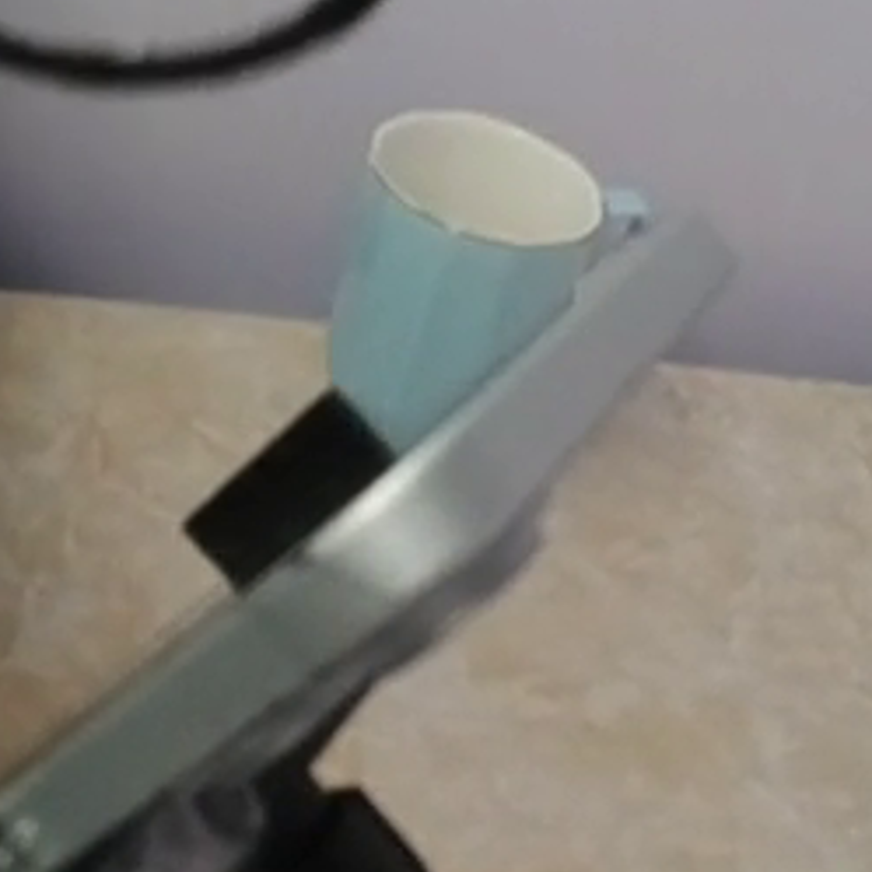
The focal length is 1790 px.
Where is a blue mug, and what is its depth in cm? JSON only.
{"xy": [488, 260], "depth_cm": 56.4}
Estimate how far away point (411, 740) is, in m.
0.554
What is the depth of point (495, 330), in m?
0.589
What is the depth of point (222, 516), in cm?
19.8
